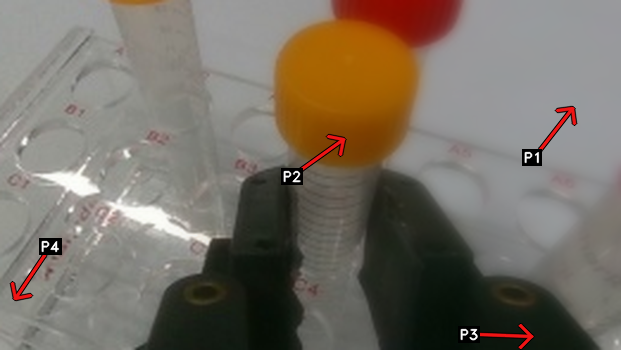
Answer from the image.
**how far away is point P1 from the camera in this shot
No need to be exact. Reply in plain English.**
From the look of it, point P1 is 24 centimetres from the camera.

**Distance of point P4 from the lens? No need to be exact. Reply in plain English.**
Along the camera's viewing axis, point P4 is 10 centimetres out.

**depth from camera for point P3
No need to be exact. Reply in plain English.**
The picture puts point P3 at a depth of 6 centimetres.

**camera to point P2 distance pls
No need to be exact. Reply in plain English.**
The range from the camera to point P2 is 6 centimetres.

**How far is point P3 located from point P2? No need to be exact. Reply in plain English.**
The real-world distance between point P3 and point P2 is approximately 3 centimetres.

